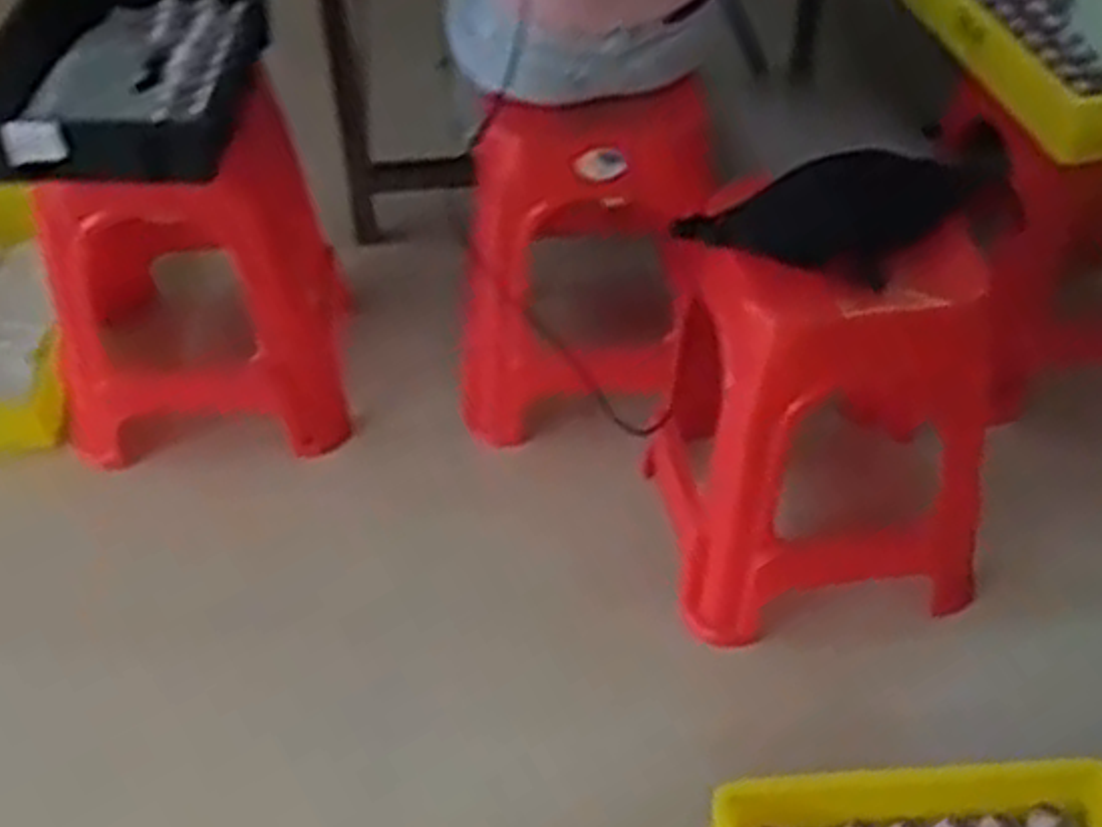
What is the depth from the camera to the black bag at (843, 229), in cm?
154.3
